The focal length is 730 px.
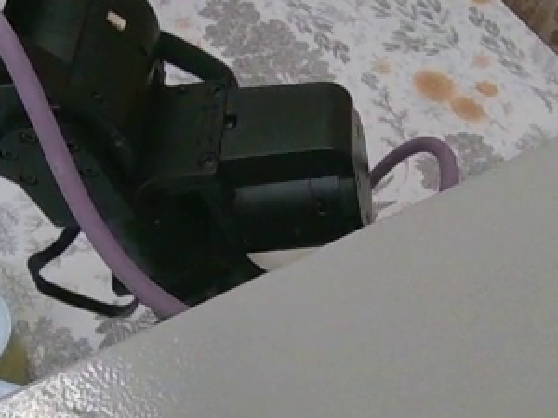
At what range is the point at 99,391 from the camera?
14.2cm

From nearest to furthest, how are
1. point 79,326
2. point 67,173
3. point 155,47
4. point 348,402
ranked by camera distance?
point 348,402 → point 67,173 → point 155,47 → point 79,326

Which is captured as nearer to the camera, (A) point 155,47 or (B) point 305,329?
(B) point 305,329

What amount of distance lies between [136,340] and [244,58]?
1.896 ft

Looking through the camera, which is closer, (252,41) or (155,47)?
(155,47)

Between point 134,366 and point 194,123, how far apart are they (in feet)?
0.531

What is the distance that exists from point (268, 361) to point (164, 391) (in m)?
0.022

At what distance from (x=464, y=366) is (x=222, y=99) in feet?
0.570

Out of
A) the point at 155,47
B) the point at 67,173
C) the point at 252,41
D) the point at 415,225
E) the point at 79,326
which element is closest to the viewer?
the point at 415,225

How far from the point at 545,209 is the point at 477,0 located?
672 mm

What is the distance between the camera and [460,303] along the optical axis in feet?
0.544

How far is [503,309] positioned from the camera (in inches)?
6.55

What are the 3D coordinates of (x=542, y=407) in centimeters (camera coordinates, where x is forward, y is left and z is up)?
(15.3, -5.7, -4.3)

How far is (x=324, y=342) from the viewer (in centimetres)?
15.5

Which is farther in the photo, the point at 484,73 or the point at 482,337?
the point at 484,73

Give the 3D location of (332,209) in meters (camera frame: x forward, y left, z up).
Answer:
(0.290, -0.021, 0.000)

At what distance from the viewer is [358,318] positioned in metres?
0.160

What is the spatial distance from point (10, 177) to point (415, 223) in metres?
0.155

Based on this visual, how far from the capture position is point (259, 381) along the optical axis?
14.8 centimetres

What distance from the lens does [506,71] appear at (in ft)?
2.438

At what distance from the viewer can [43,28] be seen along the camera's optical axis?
0.820ft

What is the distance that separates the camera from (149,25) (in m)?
0.286

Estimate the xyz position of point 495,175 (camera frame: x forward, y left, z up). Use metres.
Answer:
(0.190, -0.057, 0.009)
